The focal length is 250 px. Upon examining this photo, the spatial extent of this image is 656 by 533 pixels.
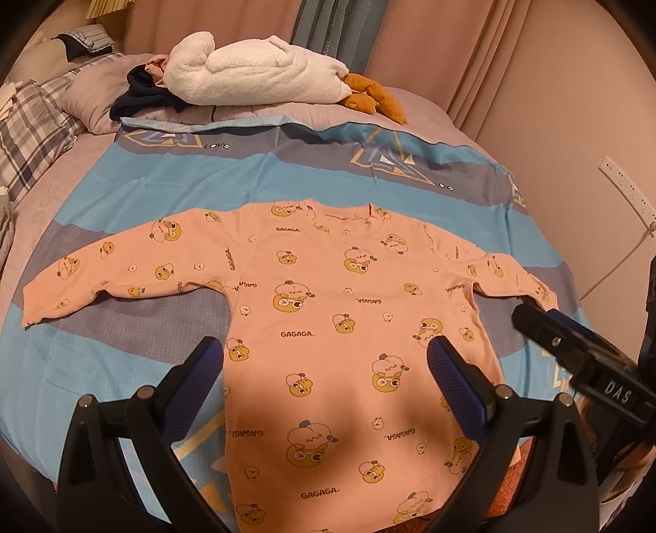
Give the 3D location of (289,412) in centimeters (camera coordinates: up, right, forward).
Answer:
(-13.2, -3.6, 20.2)

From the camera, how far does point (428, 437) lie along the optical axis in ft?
0.687

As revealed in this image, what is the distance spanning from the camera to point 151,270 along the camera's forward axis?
25.6cm

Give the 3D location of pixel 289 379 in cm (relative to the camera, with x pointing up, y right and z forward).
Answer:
(-10.7, -3.8, 22.5)

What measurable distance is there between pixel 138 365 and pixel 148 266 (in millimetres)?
128

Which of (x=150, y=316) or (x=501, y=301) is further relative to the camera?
(x=501, y=301)

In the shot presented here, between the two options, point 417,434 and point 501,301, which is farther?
point 501,301

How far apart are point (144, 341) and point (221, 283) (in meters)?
0.113

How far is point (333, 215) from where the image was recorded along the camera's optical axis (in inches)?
15.97

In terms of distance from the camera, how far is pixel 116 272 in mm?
236

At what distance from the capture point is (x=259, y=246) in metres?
0.325

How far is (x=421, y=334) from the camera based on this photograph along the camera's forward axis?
294 millimetres

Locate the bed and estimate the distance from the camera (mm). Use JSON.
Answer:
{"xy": [123, 197], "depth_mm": 316}

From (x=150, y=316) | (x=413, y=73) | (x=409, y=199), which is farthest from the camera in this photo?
(x=413, y=73)

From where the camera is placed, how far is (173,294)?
0.250m

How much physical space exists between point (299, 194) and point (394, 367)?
31.3 centimetres

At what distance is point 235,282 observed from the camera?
0.278m

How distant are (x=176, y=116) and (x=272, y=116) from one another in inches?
11.07
